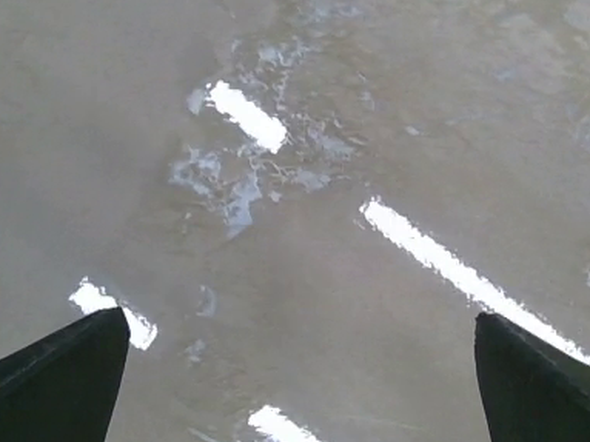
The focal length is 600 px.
What's the depth of pixel (x=550, y=116) in this frame? 11 inches.
Is distance camera to pixel (x=336, y=358) smaller than 20 inches? (Y/N) Y.
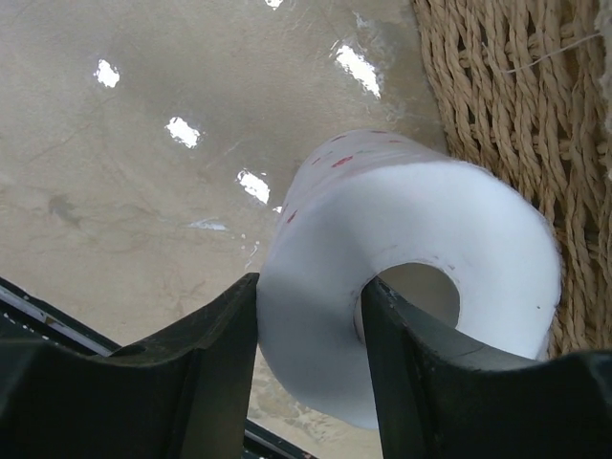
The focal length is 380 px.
What's the depth of pixel (x=83, y=173) in this frame? 9 inches.
Is distance camera to pixel (x=406, y=112) smaller than 20 inches? (Y/N) Y.
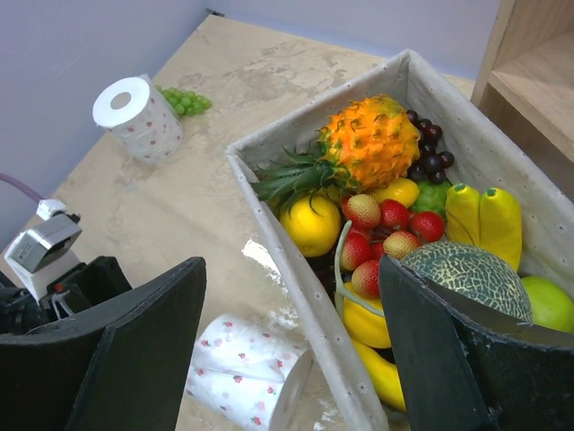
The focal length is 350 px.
What's the depth of pixel (x=352, y=302) in this frame? 14 inches.
Is distance camera to pixel (x=171, y=89) smaller than 61 inches? (Y/N) Y.
